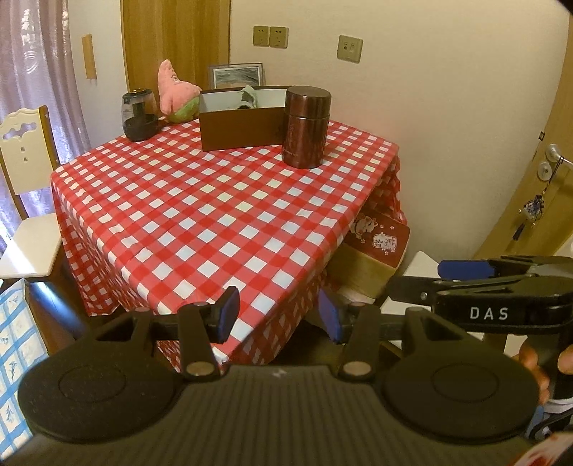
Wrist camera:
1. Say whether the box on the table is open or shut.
open
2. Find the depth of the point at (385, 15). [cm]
Approximately 59.9 cm.
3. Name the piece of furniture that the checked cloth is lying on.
a table
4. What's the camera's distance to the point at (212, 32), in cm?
Approximately 87.5 cm.
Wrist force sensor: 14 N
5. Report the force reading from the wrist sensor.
14 N
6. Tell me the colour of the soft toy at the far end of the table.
The soft toy is pink.
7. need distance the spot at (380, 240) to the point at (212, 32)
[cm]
Approximately 105.1 cm.
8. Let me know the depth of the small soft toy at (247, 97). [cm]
Approximately 80.0 cm.
